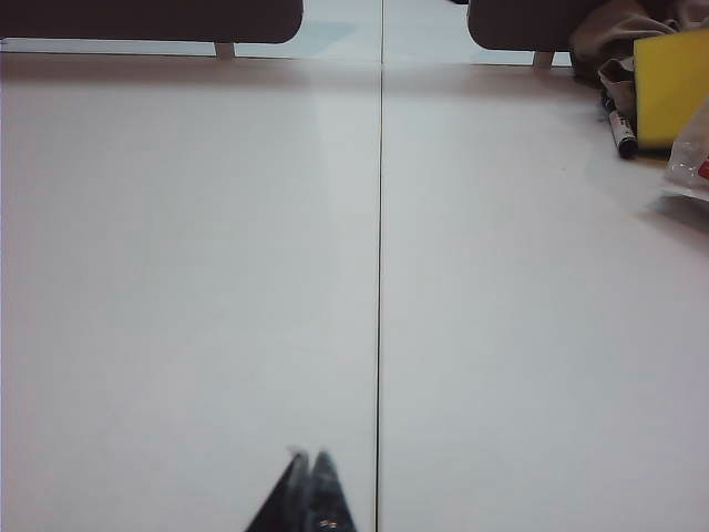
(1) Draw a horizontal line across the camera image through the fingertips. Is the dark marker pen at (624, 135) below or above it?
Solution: above
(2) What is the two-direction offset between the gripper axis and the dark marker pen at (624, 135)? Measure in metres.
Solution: right by 0.232, down by 0.054
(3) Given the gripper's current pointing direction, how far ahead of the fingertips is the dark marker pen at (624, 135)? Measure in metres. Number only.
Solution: 0.380
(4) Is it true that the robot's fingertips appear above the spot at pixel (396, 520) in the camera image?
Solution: yes
